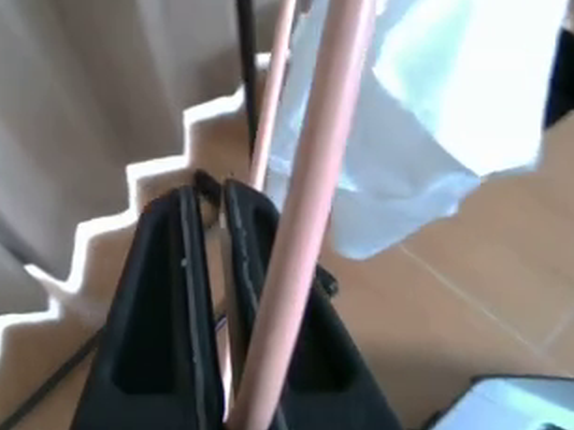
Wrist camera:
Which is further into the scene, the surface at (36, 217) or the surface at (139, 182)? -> The surface at (139, 182).
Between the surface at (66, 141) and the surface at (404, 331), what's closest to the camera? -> The surface at (66, 141).
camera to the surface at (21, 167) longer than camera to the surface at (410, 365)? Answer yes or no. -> No.
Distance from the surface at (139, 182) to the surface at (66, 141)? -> Approximately 0.271 meters.
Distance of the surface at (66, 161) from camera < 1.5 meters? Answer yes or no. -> Yes.
